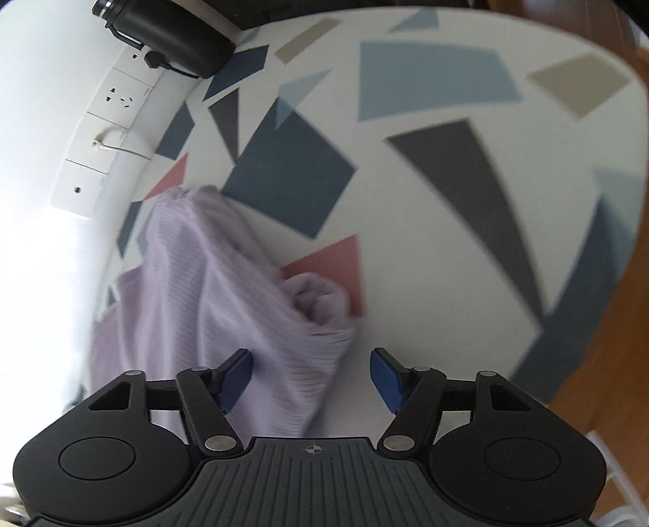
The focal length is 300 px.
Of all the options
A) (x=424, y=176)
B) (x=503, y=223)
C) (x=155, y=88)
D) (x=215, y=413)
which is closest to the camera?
(x=215, y=413)

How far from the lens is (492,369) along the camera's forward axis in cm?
12.8

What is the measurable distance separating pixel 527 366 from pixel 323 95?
0.841 feet

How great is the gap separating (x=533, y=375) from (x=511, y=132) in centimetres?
14.0

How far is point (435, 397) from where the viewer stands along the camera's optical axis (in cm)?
7.5

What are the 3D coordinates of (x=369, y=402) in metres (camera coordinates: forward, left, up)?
(0.163, -0.034, -0.071)

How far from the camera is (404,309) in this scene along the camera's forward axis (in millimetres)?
163

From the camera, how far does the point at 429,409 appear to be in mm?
69

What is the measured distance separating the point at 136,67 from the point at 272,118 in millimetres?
329

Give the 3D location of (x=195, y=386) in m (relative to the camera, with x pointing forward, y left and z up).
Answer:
(0.082, 0.035, -0.032)

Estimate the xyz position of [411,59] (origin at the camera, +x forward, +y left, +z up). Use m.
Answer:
(0.186, -0.081, 0.179)

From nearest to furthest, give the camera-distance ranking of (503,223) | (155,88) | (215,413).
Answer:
(215,413)
(503,223)
(155,88)

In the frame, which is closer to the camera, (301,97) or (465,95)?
(465,95)

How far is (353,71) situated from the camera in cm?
21.8

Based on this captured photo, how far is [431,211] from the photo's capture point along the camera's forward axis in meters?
0.16

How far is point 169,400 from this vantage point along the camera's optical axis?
0.08 m

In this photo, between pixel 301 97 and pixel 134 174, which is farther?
pixel 134 174

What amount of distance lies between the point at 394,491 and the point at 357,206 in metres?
0.17

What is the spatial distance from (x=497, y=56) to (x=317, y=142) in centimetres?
16.4

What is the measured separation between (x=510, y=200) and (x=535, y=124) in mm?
59

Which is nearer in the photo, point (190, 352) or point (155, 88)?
point (190, 352)

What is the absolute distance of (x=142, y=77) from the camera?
0.36 metres

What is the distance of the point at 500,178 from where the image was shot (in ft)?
0.46
